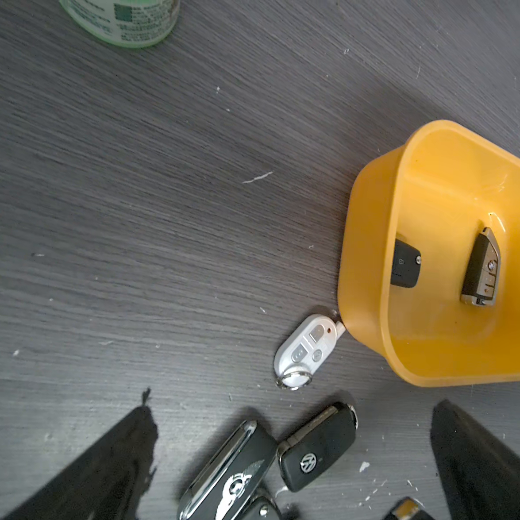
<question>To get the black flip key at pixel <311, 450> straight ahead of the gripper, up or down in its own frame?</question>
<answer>It's down.</answer>
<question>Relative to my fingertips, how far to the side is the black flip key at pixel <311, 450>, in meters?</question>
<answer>About 0.015 m right.</answer>
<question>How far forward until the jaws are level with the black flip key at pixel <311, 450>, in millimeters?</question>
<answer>About 67 mm along the axis.</answer>
